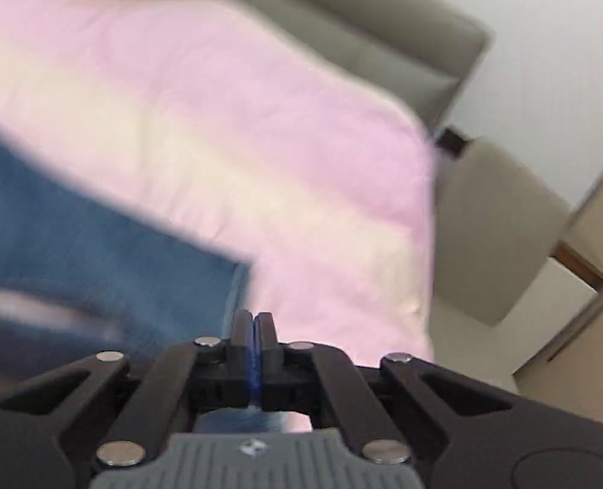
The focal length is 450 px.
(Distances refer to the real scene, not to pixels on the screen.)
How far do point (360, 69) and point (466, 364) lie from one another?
81.0 centimetres

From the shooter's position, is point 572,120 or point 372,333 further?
point 572,120

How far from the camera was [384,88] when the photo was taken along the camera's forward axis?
3.899 feet

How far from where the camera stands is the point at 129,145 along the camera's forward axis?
617 mm

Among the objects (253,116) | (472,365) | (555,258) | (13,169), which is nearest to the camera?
(13,169)

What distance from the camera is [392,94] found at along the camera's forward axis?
1.197 metres

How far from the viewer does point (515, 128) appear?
140.7cm

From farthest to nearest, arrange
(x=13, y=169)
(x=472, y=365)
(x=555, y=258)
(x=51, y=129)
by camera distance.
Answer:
(x=555, y=258), (x=472, y=365), (x=51, y=129), (x=13, y=169)

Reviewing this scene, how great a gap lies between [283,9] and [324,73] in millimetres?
256

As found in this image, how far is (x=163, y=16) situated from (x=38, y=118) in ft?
1.689

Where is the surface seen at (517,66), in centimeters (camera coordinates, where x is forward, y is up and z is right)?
(130.1, 57.7, 73.4)

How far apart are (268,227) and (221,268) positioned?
138mm

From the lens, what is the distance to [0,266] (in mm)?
369

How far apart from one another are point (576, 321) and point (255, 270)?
136.7cm

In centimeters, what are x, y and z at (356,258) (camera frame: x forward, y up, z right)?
(68.4, -2.1, 8.3)

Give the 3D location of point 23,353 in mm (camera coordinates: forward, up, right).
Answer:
(315, -94, -226)

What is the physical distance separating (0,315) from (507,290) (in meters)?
1.212

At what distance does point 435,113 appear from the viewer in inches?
50.13

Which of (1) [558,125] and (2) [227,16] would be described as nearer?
(2) [227,16]

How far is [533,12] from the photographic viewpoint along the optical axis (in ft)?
3.963

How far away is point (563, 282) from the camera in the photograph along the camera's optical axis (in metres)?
1.303

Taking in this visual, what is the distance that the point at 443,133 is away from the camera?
1.413 m
